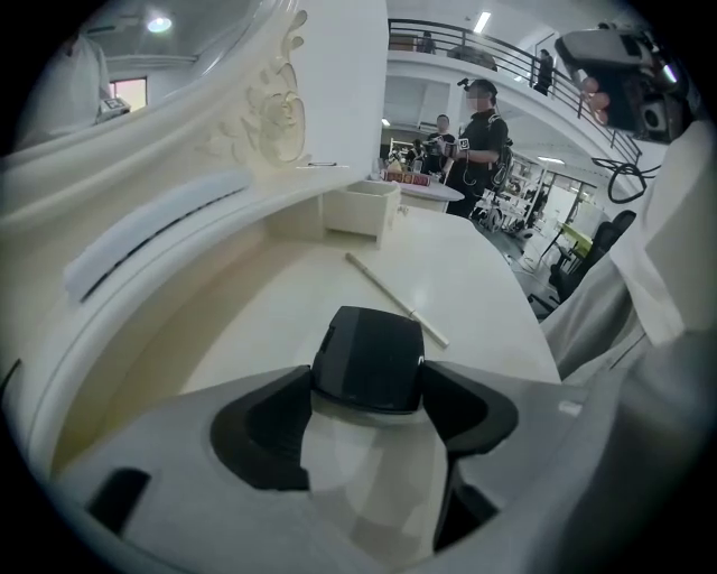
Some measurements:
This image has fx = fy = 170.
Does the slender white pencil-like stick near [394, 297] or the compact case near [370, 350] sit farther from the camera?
the slender white pencil-like stick
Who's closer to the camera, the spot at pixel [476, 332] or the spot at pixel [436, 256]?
the spot at pixel [476, 332]
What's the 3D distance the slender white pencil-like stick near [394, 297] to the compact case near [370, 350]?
approximately 0.069 meters
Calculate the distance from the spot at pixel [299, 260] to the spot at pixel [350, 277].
approximately 0.072 meters
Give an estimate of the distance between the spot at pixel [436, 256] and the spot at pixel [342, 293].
approximately 0.156 meters
